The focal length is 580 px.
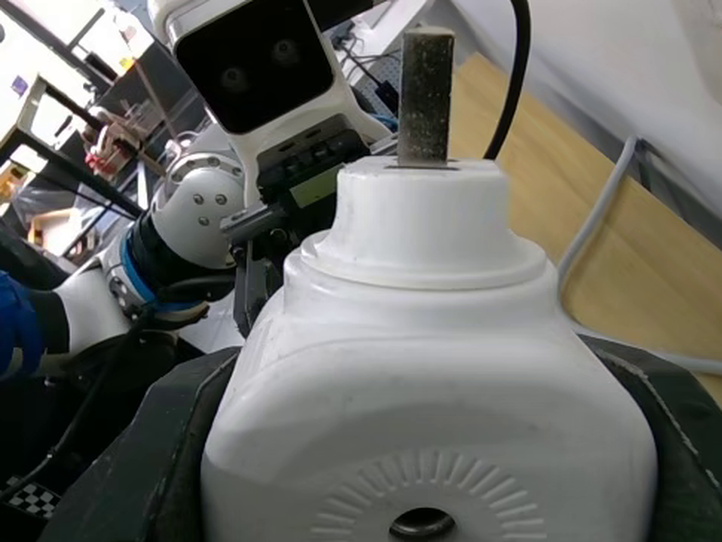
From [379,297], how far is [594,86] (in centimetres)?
47.1

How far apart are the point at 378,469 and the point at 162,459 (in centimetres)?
2.5

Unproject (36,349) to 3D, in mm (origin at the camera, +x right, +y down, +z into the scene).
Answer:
(-180, 44, 317)

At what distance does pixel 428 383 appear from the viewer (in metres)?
0.06

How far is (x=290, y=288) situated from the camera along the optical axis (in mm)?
79

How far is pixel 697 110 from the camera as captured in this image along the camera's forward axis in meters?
0.35

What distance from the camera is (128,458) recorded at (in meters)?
0.07

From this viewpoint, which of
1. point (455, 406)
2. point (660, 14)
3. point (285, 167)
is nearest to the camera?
point (455, 406)

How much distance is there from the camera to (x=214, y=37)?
0.17 m

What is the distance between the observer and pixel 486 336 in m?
0.07

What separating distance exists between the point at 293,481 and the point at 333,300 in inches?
0.86

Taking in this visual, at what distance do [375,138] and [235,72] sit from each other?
0.05 metres

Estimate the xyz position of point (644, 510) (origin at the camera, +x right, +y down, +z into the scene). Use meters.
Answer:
(0.034, 0.029, 0.069)

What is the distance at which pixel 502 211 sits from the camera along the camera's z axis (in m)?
0.07

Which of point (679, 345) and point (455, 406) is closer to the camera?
point (455, 406)

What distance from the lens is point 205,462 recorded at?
6.8 centimetres

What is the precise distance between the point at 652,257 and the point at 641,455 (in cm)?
30.8

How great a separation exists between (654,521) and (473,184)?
1.88 inches

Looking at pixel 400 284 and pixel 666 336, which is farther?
pixel 666 336

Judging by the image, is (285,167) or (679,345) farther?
(679,345)

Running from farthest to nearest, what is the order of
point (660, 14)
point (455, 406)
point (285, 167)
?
point (660, 14), point (285, 167), point (455, 406)

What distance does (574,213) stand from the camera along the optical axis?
410 millimetres

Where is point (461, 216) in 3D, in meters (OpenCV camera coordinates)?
(0.012, -0.006, 0.068)
